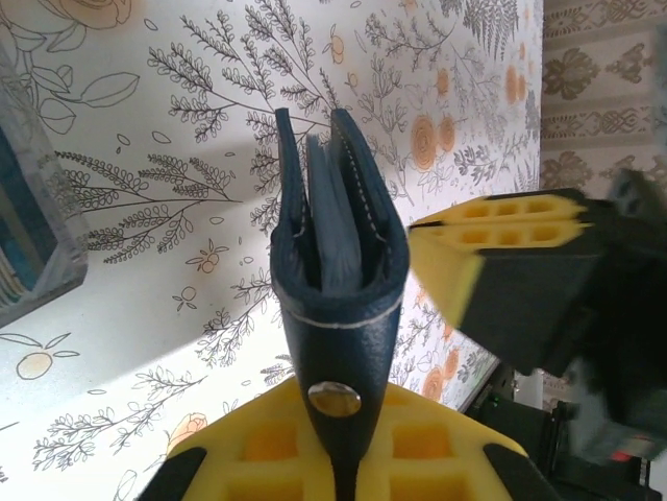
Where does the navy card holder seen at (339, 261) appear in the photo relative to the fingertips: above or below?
above
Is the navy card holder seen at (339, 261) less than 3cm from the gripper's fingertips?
no
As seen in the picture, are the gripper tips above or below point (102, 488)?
above
